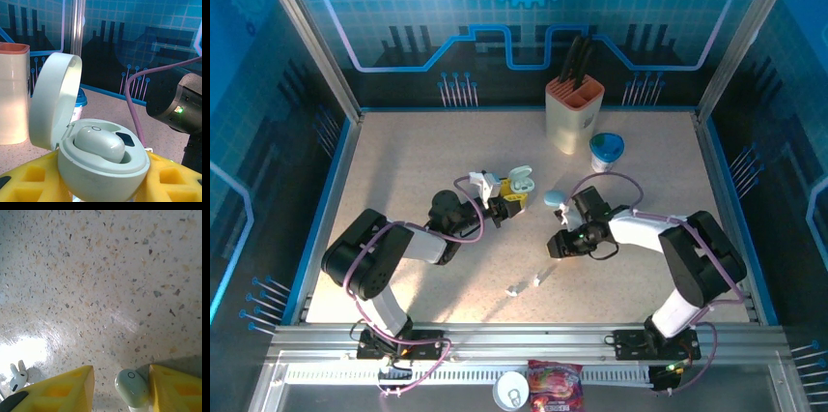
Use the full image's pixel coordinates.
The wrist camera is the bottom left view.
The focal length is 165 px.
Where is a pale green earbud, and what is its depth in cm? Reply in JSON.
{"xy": [131, 388], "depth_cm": 8.8}
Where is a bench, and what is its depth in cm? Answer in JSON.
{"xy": [131, 273], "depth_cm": 8.9}
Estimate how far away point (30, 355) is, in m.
0.169
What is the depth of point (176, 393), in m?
0.062
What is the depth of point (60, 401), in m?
0.058
